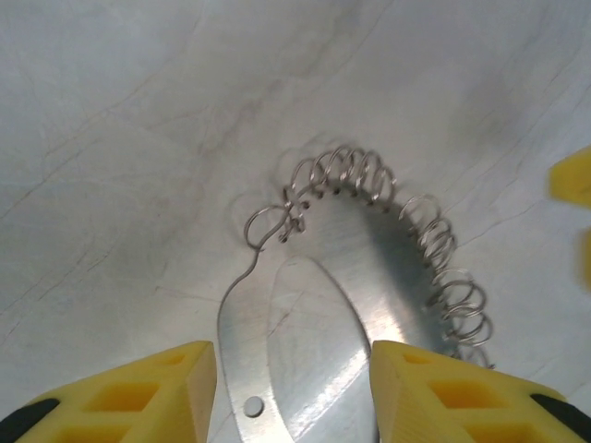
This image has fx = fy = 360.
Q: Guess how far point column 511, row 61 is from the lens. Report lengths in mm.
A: ~233 mm
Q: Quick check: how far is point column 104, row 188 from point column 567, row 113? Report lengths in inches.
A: ~11.4 in
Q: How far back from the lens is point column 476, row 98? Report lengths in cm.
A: ~22.0 cm
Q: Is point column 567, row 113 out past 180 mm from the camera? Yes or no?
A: yes
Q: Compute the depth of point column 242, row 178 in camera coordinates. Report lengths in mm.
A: ~166 mm
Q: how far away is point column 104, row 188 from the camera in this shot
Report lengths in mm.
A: ~147 mm
